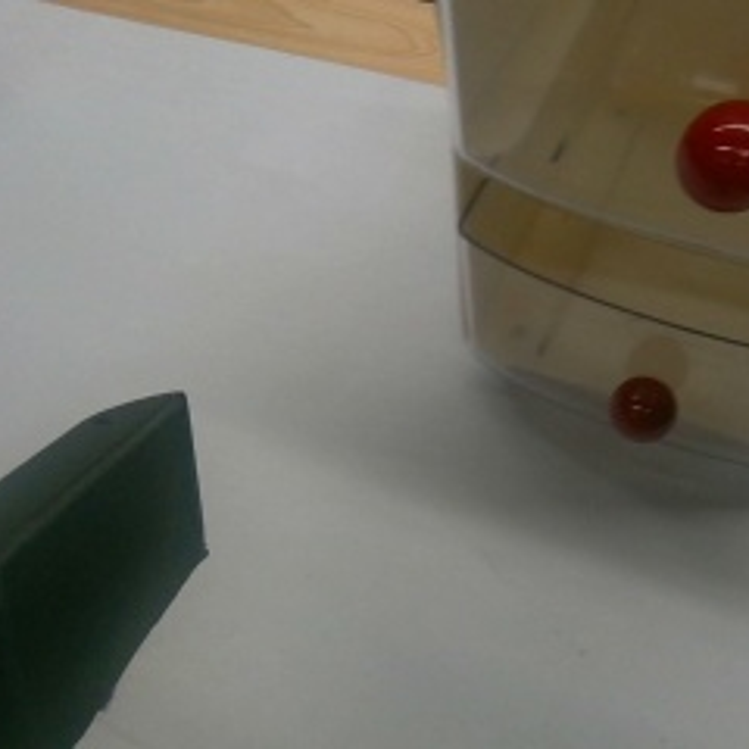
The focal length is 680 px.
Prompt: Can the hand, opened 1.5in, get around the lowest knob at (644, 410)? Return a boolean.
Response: true

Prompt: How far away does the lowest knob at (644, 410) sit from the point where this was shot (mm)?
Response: 177

